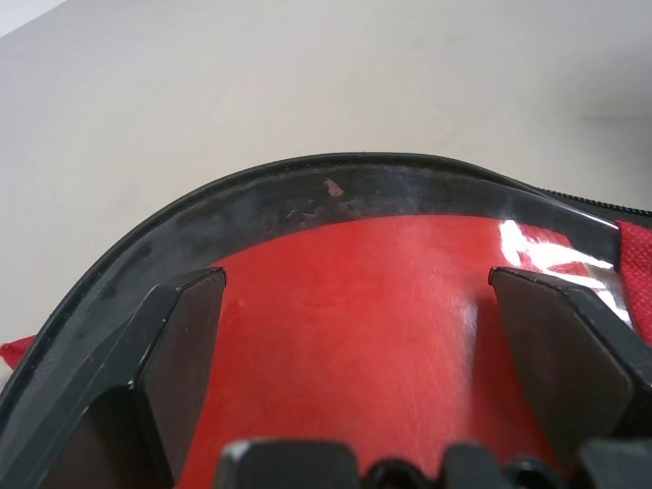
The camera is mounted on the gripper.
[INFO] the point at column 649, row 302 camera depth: 4 in
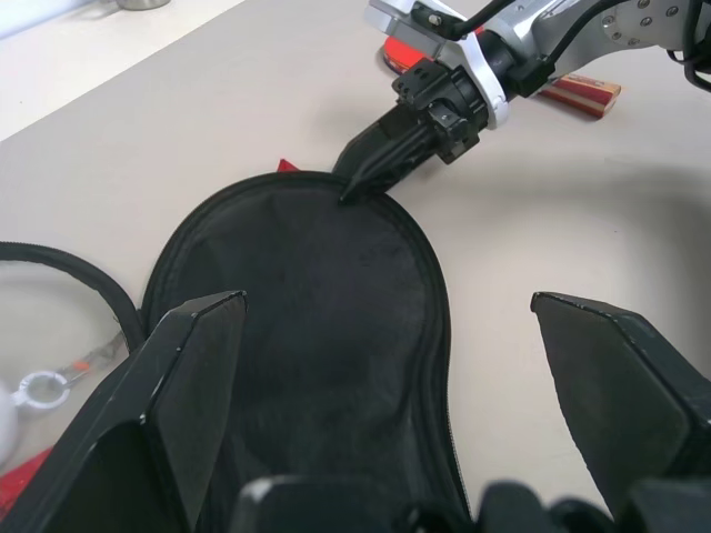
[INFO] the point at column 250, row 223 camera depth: 12 in
